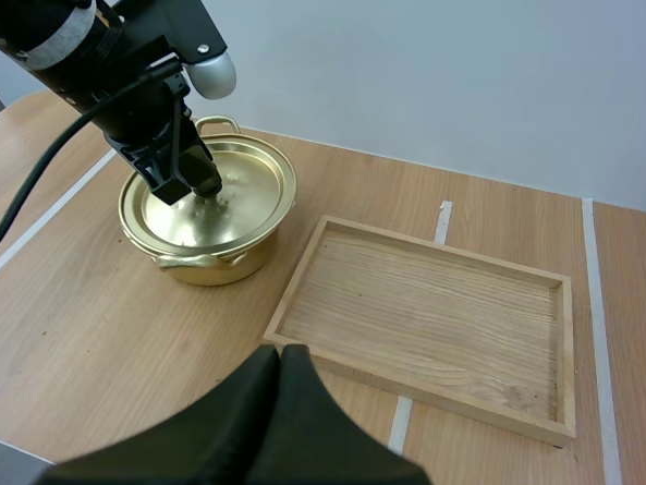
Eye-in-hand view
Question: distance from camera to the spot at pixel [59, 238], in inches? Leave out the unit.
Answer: 18.9

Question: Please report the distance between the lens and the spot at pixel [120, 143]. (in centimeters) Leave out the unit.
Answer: 30.6

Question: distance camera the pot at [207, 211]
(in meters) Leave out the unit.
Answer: 0.401

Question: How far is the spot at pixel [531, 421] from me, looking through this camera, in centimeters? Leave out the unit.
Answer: 32.3

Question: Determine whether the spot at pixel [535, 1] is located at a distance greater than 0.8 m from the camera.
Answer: No

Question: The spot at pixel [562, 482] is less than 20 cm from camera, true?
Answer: No

